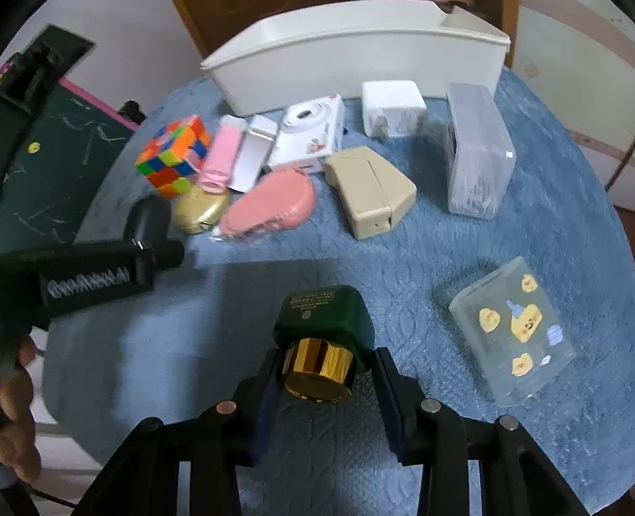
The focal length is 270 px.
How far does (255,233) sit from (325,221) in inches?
1.83

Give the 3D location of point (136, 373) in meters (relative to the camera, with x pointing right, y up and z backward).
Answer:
(-0.136, -0.080, -0.152)

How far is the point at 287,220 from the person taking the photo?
16.9cm

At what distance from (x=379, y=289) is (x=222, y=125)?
20.0 cm

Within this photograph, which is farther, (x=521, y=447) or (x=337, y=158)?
(x=337, y=158)

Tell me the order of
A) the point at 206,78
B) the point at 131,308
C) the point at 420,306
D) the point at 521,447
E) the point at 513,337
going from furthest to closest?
the point at 206,78 > the point at 131,308 > the point at 420,306 > the point at 513,337 > the point at 521,447

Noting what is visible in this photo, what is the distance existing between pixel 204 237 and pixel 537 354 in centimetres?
21.7

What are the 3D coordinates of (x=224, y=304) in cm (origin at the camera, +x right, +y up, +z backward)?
(-5.8, -2.8, -15.9)

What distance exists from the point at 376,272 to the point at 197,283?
0.118 meters

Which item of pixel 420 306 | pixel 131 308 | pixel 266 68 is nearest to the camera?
pixel 420 306

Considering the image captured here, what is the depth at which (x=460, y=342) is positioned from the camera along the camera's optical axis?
0.116 meters

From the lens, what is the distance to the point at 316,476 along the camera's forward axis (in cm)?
10.0

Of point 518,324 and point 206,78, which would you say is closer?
point 518,324

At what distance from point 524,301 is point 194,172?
0.255 m

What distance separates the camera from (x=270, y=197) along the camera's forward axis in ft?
0.568

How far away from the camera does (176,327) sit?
160mm

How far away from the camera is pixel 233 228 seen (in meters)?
0.170

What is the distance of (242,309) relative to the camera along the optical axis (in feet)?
0.505

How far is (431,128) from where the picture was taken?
0.631 ft

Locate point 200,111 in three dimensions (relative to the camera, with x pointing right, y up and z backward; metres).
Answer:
(-0.171, 0.217, -0.322)

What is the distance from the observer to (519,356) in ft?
0.269

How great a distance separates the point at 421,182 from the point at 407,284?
7.5 centimetres

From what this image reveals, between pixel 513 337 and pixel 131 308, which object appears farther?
pixel 131 308
